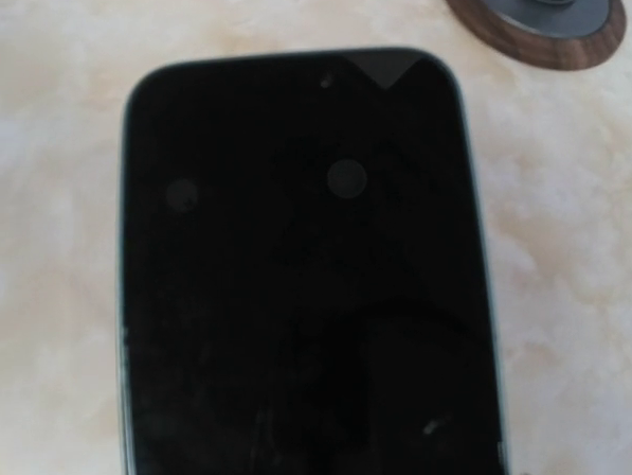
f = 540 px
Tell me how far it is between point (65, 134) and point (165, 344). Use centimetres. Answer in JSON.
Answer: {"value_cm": 13.8}
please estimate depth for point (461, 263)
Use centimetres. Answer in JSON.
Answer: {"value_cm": 9.7}
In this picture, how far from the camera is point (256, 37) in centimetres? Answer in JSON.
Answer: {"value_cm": 21.9}
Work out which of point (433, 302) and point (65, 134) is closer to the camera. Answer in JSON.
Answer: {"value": "point (433, 302)"}
